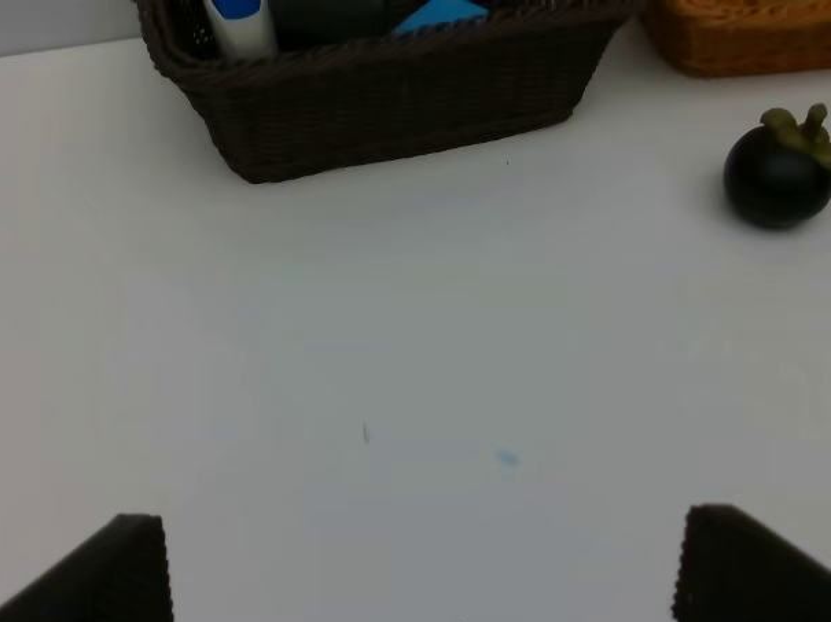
Q1. Am I to the right of the mangosteen, meaning I should slide left? Return a boolean.
A1. false

Q2. Along the tool's pointing axis, how far past the tip is the mangosteen? Roughly is fine.
A2. 0.36 metres ahead.

Q3. What distance lies between the dark basket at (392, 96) and the tips of the gripper? Roughly is fine.
A3. approx 0.40 metres

